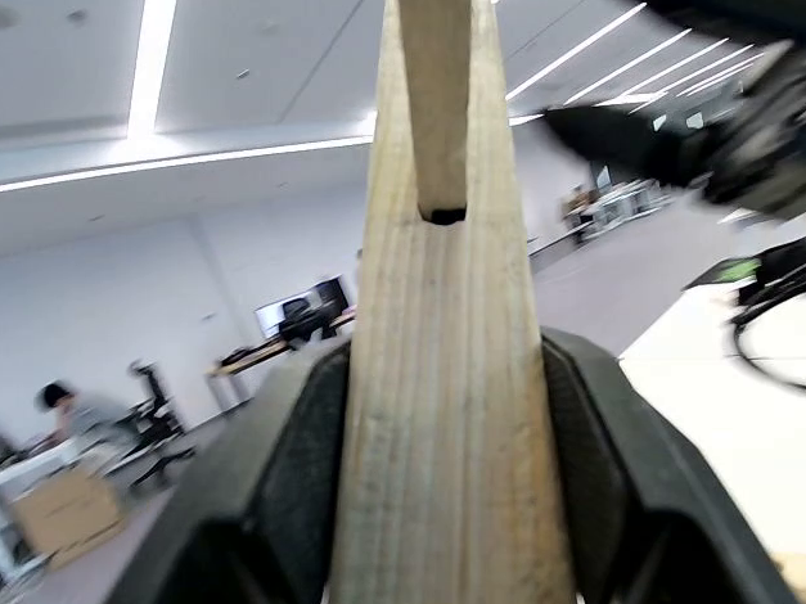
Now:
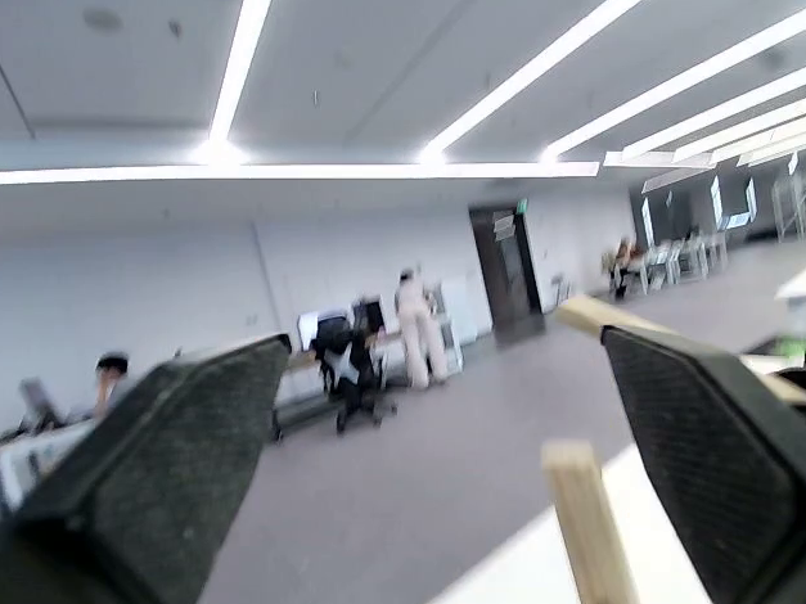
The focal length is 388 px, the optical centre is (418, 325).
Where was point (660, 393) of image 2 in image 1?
on the gripper
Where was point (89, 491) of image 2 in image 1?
on the gripper
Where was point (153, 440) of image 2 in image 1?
on the gripper
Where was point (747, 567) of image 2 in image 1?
on the gripper
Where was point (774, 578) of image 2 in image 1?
on the gripper
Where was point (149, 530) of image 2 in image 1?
on the gripper
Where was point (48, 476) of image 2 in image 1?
on the gripper
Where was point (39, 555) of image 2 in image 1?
on the gripper
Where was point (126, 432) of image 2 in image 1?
on the gripper
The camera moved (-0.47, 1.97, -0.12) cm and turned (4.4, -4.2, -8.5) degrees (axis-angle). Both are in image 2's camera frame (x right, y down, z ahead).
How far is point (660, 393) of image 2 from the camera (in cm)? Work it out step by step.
Match in image 1: it moves with the camera, so can't triangulate
Depth by eye ≈ 7.4 cm
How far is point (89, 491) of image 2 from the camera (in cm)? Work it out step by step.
Match in image 1: it moves with the camera, so can't triangulate
Depth by eye ≈ 4.5 cm
